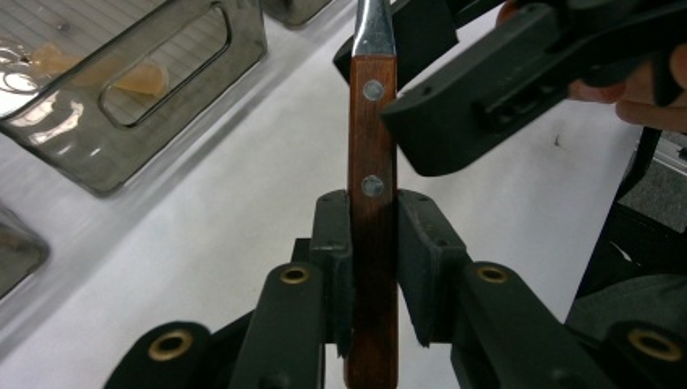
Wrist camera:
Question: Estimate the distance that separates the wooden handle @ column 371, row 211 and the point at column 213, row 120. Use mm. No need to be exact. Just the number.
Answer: 175

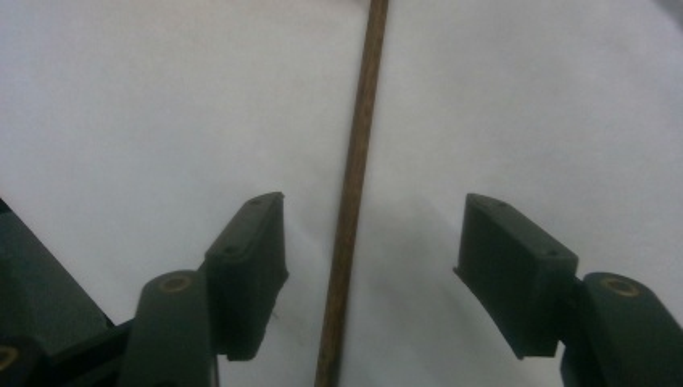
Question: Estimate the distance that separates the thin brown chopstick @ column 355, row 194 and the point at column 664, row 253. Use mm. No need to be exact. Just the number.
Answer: 112

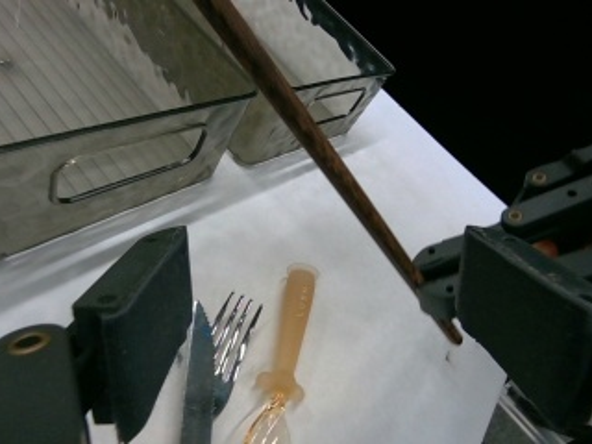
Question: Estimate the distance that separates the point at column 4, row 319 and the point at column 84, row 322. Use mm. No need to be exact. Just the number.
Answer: 144

